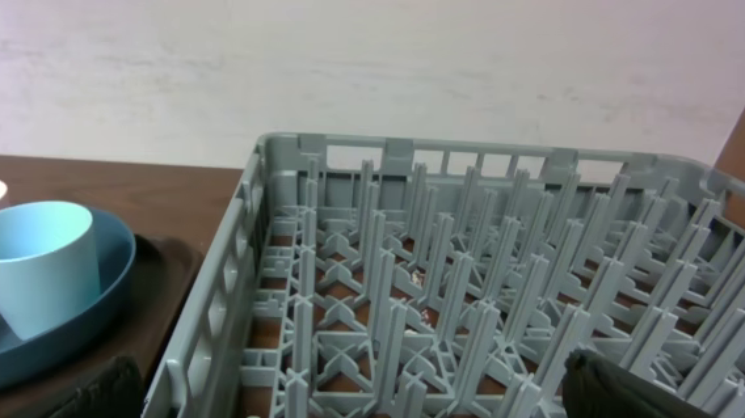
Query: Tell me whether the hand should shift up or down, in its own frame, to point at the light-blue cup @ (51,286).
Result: down
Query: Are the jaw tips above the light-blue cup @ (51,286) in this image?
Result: no
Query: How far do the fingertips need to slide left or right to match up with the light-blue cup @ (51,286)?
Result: left: 7.5 inches
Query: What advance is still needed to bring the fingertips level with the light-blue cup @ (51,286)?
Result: ~6.4 inches
